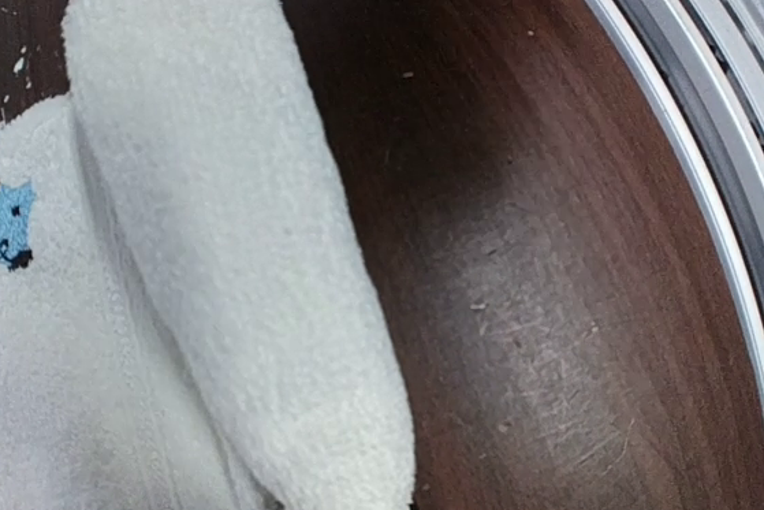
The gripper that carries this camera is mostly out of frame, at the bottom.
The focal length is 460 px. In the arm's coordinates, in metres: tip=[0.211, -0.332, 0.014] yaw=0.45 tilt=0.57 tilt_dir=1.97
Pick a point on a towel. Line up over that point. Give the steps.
Towel: at (153, 376)
Going straight down, the gripper lands at: (359, 498)
Offset right in the image ≈ -0.043 m
Offset up in the image ≈ 0.028 m
Image right, in the arm's axes = (cos(yaw), sin(yaw)) = (cos(0.45), sin(0.45)) = (0.900, 0.435)
Image up, in the arm's axes = (-sin(yaw), cos(yaw)) = (-0.435, 0.900)
Move = offset right * image right + offset up * image up = -0.043 * (0.900, 0.435) + 0.028 * (-0.435, 0.900) = (-0.051, 0.006) m
Goal = tip + move = (0.211, -0.332) + (-0.051, 0.006) = (0.160, -0.326) m
Distance to move = sqrt((-0.051)^2 + 0.006^2) = 0.051 m
Lined up to begin with (within 0.02 m)? 0.051 >= 0.02, so no
